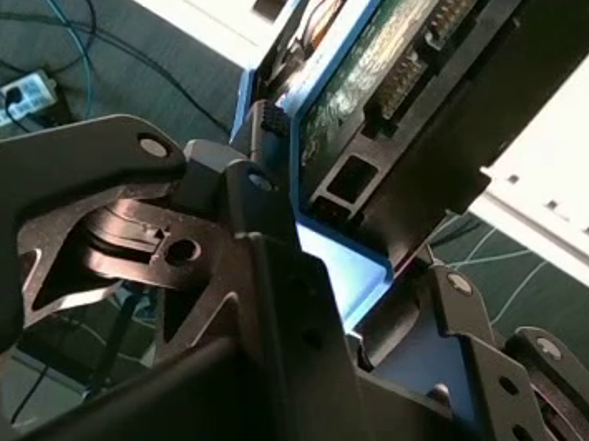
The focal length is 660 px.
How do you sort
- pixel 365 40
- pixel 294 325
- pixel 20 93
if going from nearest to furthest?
pixel 294 325 < pixel 365 40 < pixel 20 93

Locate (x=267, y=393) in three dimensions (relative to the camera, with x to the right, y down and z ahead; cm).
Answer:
(-0.3, 2.0, 7.6)

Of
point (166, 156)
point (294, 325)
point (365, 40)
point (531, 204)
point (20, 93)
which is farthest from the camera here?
point (20, 93)

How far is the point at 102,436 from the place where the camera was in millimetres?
65

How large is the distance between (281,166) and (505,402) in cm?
6.6

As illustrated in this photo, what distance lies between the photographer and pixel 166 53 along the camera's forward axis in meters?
1.314

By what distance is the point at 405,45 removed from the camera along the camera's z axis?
119 millimetres

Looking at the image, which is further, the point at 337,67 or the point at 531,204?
the point at 531,204

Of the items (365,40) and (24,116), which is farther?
(24,116)

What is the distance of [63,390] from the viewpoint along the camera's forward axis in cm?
137.8

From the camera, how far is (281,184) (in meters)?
0.120

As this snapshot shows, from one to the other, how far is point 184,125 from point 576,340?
1.073 m

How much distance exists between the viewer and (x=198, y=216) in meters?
0.112

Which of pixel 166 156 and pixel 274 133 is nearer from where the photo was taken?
pixel 166 156

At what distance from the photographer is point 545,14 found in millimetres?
108

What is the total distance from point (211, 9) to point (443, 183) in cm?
36.2

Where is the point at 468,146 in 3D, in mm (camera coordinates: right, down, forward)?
(32, -14, 123)

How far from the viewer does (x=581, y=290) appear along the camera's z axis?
1.561m

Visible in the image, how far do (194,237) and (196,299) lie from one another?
0.011 m

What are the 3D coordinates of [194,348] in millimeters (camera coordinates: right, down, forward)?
(-13, 17, 84)

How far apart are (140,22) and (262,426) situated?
1.315 metres

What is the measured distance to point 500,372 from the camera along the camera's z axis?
105mm
